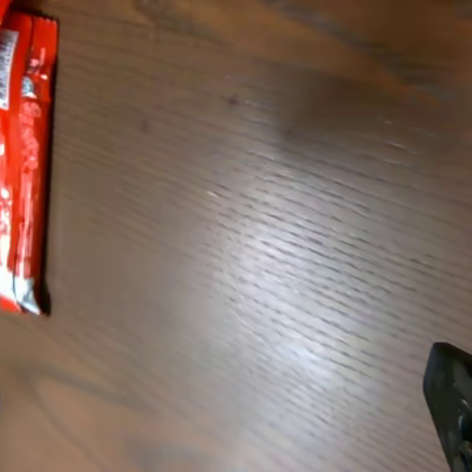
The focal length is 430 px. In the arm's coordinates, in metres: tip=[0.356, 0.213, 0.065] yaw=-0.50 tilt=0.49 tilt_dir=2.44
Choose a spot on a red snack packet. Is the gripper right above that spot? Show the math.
Red snack packet: at (26, 38)
Going straight down, the gripper lands at: (295, 269)
Error right in the image ~ -0.116 m
Error up in the image ~ 0.083 m
Image right, in the arm's axes = (cos(yaw), sin(yaw)) = (cos(-0.50), sin(-0.50)) = (0.878, -0.479)
Image up, in the arm's axes = (-sin(yaw), cos(yaw)) = (0.479, 0.878)
Move = error right * image right + error up * image up = -0.116 * (0.878, -0.479) + 0.083 * (0.479, 0.878) = (-0.062, 0.128) m
Target = tip + move = (0.356, 0.213) + (-0.062, 0.128) = (0.294, 0.341) m
Length of the move = sqrt((-0.062)**2 + 0.128**2) = 0.142 m
Lined up (within 0.02 m)? 0.142 >= 0.02, so no
